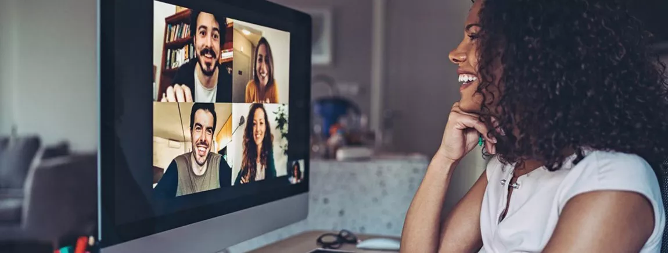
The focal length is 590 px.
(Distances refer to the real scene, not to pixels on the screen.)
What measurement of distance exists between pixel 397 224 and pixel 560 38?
941 millimetres

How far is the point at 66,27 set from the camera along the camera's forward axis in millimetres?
4480

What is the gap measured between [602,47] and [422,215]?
48 centimetres

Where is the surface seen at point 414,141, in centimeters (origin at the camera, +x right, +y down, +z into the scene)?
(68, 12, 500)

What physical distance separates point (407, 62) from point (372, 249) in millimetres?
3848

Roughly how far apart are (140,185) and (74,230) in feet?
7.79

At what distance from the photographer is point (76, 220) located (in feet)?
9.71

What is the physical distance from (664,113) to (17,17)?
4.49 metres

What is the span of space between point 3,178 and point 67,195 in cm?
115

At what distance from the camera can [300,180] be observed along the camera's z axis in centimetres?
124

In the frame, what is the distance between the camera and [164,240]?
866 millimetres

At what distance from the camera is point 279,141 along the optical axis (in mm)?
1152

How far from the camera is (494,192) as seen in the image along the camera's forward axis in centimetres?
111

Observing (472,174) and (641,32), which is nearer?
(641,32)

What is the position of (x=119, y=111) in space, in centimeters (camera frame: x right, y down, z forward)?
(-28, -2, 76)

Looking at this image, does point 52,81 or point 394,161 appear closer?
point 394,161

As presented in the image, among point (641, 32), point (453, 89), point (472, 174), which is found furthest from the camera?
point (453, 89)

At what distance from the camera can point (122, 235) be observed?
78 cm

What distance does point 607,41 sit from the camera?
91cm

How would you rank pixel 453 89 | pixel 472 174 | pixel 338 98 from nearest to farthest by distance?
pixel 472 174 → pixel 453 89 → pixel 338 98

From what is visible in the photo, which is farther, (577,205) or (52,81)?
(52,81)

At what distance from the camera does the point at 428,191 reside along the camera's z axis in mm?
1202

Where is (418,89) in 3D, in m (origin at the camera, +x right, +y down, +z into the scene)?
(0.70, -0.30, 4.91)
